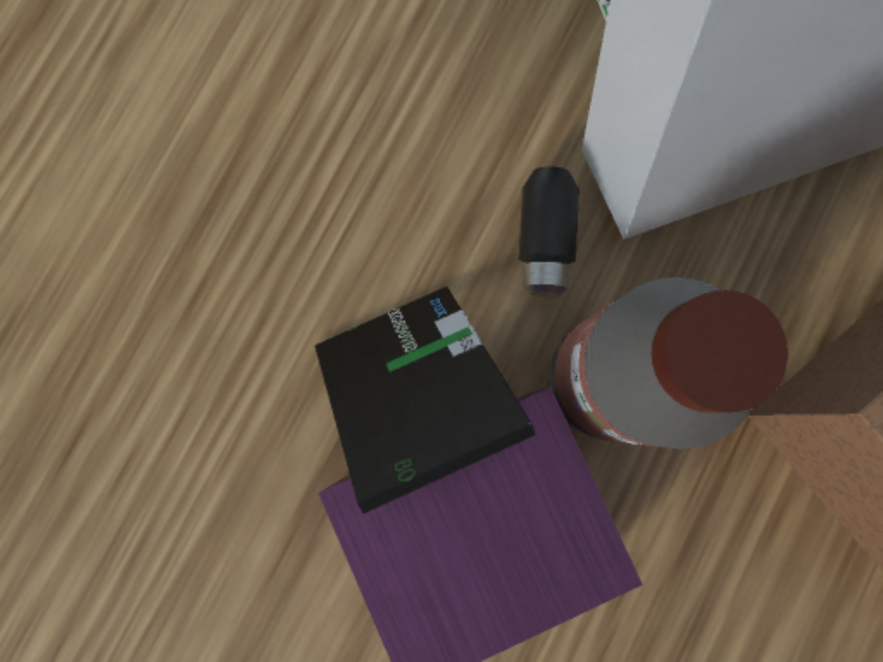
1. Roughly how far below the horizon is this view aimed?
84 degrees
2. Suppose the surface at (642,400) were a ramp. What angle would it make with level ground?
65 degrees
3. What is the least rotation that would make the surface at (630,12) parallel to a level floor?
90 degrees
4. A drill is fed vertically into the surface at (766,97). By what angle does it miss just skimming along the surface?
12 degrees
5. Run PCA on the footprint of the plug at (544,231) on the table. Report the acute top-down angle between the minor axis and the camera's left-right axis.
0 degrees
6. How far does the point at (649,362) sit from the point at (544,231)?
10.9 cm
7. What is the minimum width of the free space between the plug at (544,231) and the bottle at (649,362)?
1.3 cm
